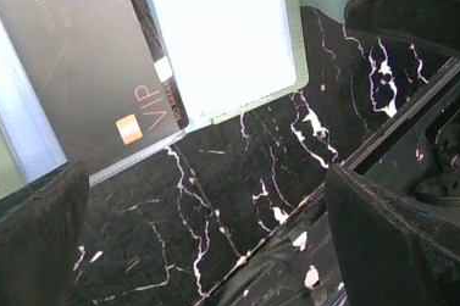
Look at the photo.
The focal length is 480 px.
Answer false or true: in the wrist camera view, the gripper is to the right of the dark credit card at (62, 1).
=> true
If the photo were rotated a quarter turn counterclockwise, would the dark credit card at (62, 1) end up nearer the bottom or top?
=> bottom
